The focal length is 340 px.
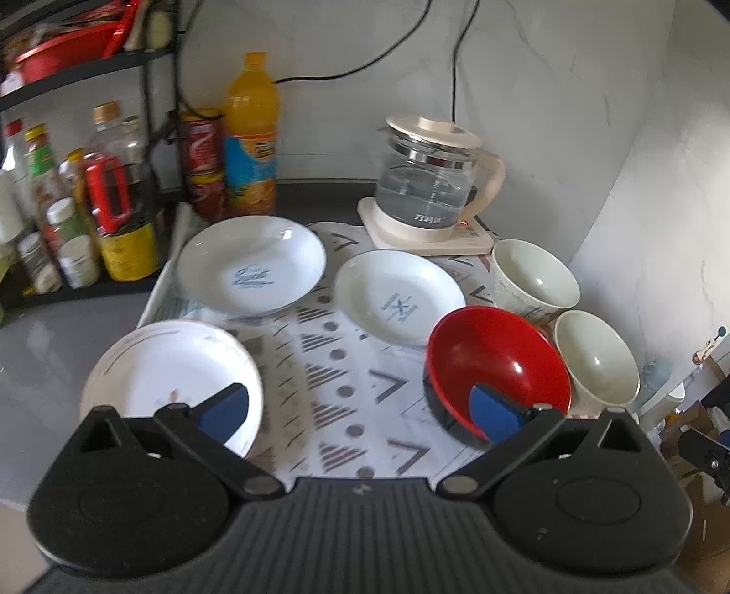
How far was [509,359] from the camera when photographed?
37.8 cm

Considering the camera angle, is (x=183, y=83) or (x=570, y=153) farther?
(x=570, y=153)

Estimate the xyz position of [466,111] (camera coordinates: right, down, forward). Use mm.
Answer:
(205, -371, 557)

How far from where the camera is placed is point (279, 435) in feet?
1.020

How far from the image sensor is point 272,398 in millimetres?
337

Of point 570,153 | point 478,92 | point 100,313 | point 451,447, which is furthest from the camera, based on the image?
point 570,153

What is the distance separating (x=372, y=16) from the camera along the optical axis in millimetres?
390

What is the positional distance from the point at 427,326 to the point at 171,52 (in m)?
0.536

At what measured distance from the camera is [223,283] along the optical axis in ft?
1.434

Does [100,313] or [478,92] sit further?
[478,92]

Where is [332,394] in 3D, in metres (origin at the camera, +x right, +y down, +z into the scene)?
(-0.030, 0.096, 0.354)

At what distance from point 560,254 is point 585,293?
0.542 feet

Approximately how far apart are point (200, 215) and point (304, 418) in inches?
14.54

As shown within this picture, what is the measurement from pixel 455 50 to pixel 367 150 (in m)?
0.253

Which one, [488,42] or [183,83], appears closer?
[183,83]

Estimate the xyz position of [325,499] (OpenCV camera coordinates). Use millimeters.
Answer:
(-6, 35, 55)

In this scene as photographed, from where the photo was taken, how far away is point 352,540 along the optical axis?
1.78 inches

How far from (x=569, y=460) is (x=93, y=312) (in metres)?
0.524

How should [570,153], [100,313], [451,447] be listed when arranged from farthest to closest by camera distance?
[570,153], [100,313], [451,447]

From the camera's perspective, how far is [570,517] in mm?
45

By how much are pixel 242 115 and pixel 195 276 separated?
0.231m

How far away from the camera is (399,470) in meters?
0.306

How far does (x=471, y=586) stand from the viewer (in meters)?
0.034
